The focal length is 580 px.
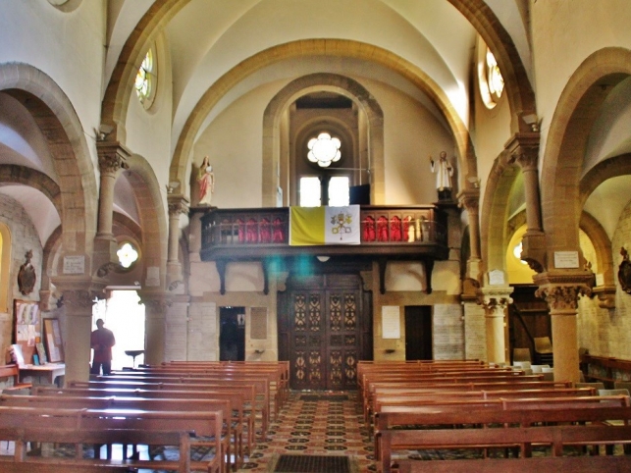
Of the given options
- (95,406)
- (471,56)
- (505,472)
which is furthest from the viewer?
(471,56)

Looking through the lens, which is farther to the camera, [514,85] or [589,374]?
[589,374]

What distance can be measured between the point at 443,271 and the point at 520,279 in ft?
14.2

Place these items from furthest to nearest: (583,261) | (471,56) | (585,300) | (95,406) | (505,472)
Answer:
(585,300) → (471,56) → (583,261) → (95,406) → (505,472)

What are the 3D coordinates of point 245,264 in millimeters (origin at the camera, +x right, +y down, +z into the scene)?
(-2225, 893, 18600)

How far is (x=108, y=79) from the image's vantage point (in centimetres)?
1218

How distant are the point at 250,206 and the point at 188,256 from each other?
256cm

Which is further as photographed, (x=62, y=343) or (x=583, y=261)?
(x=62, y=343)

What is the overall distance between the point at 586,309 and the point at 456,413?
15.0 metres

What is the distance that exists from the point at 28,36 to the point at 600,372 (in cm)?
1760

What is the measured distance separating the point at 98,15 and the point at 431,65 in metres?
9.38

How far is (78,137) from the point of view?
10.9 m

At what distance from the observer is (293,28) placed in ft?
57.6

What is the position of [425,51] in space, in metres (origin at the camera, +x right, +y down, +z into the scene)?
(3.16, -5.32, 16.76)

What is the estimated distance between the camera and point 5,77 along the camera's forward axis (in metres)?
8.45

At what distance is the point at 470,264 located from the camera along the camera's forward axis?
52.3 feet

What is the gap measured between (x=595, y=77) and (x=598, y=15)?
36.2 inches

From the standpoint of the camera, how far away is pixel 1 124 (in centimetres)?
1169

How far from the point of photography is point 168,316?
60.1 ft

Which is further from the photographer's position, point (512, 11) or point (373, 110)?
point (373, 110)

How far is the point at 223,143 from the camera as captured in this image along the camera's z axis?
19.5 meters

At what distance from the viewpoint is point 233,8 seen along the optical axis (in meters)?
15.7

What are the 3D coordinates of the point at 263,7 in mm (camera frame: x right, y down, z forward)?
(-1475, -6493, 16509)
